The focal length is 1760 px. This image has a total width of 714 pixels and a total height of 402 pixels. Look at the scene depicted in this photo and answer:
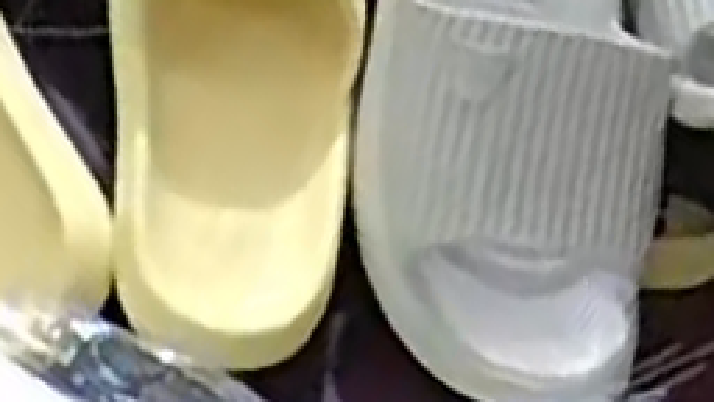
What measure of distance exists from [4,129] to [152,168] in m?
0.07

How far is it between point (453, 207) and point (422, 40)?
70mm

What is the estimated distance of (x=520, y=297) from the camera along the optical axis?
665 millimetres

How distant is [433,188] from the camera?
65.4cm

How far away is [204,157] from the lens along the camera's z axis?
67.0cm

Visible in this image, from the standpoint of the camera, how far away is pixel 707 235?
0.74 metres

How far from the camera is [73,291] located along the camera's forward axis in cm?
66.3

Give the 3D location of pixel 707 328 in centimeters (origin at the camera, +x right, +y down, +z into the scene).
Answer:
(15.5, 5.7, 77.7)

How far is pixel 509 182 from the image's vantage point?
0.66 metres

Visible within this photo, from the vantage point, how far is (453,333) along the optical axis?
658 mm

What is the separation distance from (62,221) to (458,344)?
6.09 inches

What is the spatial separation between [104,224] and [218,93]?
0.07 meters

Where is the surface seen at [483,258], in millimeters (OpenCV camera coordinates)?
(48, 21, 661)

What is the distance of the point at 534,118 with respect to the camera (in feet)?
2.15

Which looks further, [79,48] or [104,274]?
[79,48]

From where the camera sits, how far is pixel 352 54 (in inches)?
27.33

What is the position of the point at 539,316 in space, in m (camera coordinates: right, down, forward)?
(0.069, 0.044, 0.666)

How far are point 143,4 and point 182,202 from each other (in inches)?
2.98

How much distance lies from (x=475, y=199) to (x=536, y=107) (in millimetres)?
41
